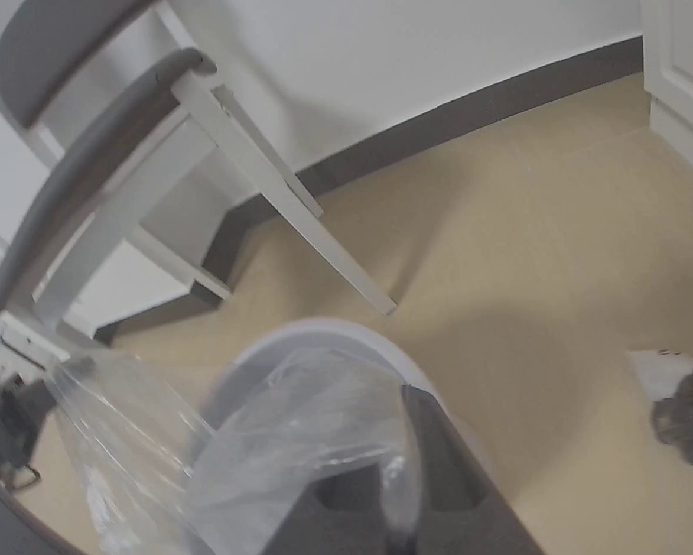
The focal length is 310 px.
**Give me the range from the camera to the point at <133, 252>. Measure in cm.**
about 65.8 cm

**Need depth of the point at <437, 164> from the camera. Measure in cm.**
about 62.8 cm

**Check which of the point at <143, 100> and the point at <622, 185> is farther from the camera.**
the point at <622, 185>

